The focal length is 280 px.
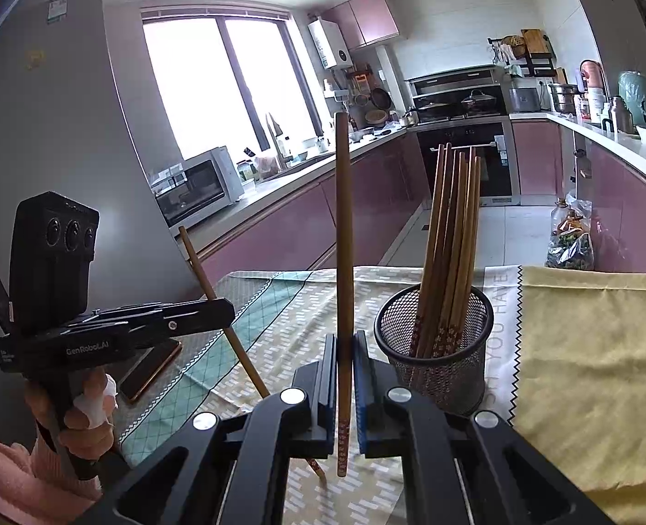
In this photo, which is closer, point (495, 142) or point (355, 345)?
point (355, 345)

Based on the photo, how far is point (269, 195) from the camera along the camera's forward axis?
1.02m

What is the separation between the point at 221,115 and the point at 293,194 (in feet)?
3.12

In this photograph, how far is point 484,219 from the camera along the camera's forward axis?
1.95 meters

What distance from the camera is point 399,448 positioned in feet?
0.21

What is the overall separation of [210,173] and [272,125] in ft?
2.43

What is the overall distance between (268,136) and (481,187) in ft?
5.72

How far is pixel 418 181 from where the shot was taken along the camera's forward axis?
232.1 centimetres

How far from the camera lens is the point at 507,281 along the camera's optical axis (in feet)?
0.99

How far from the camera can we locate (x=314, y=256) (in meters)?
1.23

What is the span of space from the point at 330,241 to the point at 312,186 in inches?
10.67

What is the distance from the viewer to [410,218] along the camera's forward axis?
220.5cm

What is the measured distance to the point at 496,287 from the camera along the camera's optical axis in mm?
304

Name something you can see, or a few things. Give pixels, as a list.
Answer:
- tabletop (616, 368)

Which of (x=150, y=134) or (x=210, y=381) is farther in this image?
(x=150, y=134)

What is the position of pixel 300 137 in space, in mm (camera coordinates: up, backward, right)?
(1048, -2194, -203)

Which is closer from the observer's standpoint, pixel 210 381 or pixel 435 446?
pixel 435 446

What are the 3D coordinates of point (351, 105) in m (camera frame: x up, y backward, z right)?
(1.486, -2.370, 0.243)
